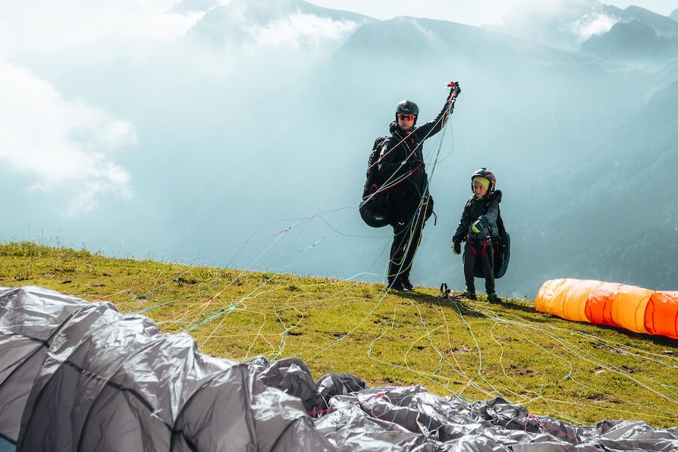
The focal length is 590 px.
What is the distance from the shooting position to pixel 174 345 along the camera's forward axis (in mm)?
3770

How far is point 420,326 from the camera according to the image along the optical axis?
822 centimetres

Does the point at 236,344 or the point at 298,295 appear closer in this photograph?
the point at 236,344

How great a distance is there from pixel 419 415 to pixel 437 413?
0.16 m

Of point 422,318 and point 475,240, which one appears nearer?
point 422,318

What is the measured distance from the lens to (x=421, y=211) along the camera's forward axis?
996cm

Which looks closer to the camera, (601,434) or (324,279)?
(601,434)

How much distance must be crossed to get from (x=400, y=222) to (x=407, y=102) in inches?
80.4

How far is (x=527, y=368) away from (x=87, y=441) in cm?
507

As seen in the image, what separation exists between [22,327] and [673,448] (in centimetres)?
448

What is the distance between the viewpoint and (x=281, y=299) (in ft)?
30.3

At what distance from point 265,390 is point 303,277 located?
759 centimetres

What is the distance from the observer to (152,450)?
3288 millimetres

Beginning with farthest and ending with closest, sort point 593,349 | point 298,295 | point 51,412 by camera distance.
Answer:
point 298,295, point 593,349, point 51,412

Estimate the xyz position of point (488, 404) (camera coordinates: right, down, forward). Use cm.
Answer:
(120, 144, 472)

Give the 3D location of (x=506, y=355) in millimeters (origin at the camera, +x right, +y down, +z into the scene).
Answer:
(2081, 1600, 7219)

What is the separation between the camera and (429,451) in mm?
3423

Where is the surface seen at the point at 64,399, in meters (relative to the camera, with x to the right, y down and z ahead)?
(-1.59, 1.01, 3.53)

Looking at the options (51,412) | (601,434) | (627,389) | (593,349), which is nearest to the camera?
(51,412)

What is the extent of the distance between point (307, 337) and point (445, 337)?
184 cm

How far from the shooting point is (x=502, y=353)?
729 centimetres

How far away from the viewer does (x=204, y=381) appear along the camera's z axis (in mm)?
3442

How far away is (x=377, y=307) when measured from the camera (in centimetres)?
895
